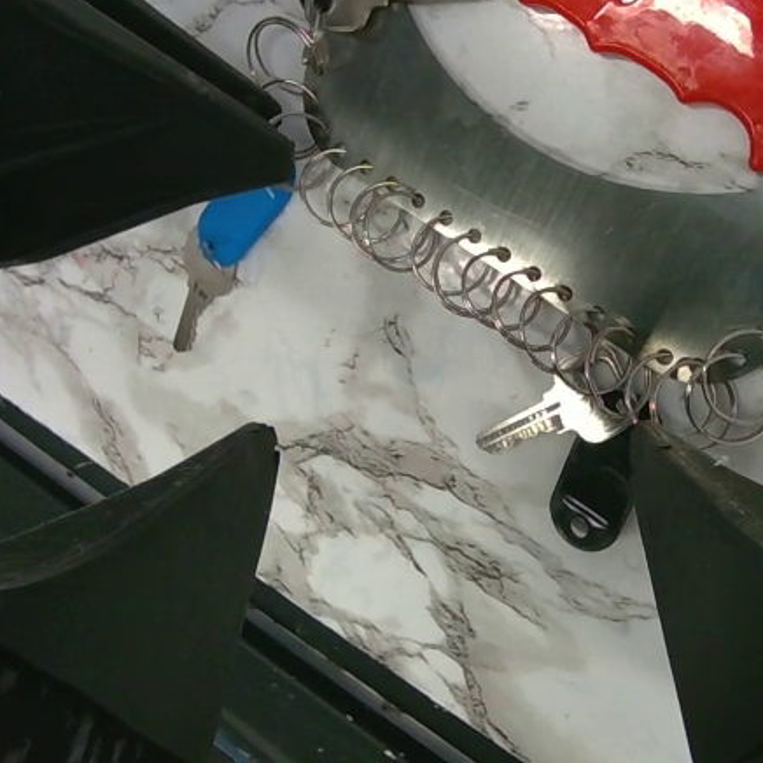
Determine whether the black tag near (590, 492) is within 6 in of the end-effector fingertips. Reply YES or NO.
YES

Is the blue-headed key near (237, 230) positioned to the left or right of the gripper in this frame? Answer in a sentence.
Measured against the claw, the blue-headed key near (237, 230) lies left.

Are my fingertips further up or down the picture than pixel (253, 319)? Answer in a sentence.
In the picture, the fingertips appear further down.

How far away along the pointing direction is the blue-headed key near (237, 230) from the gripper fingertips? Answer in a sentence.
Depth-wise, along the approach, the blue-headed key near (237, 230) lies in front of the fingers by 9.6 cm.

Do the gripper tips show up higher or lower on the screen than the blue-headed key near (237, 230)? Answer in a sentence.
The gripper tips are lower in the photo.

